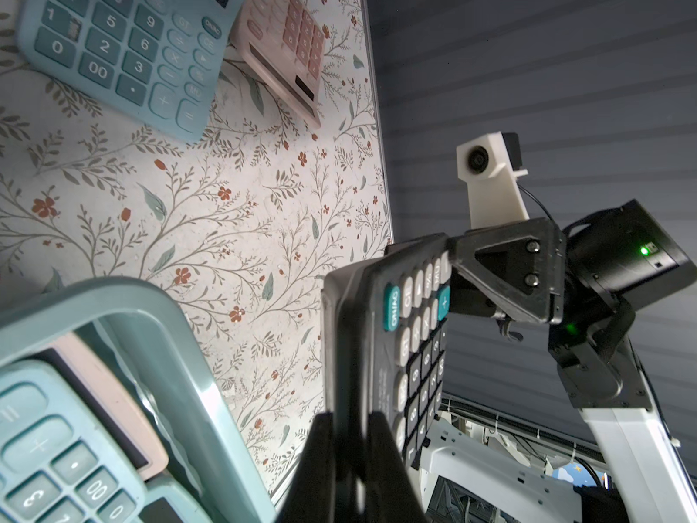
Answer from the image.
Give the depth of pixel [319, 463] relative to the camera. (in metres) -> 0.071 metres
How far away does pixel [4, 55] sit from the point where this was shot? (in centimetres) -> 18.1 centimetres
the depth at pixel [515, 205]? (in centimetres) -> 23.1 centimetres
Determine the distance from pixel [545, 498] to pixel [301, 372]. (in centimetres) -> 33.5 centimetres
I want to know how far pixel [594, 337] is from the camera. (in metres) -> 0.258 metres
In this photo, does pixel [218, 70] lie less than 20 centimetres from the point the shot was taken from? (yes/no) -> no
